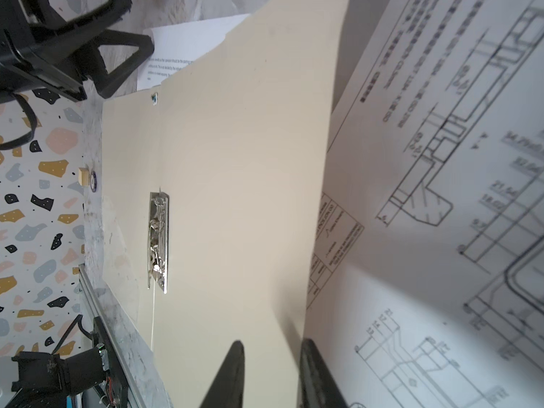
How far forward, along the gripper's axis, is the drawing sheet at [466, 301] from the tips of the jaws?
about 0.7 cm
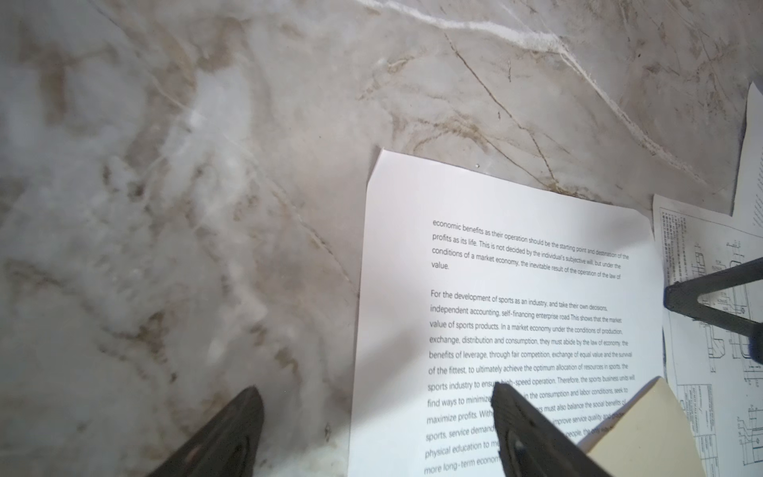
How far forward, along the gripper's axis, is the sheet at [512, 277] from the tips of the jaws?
about 6.0 cm
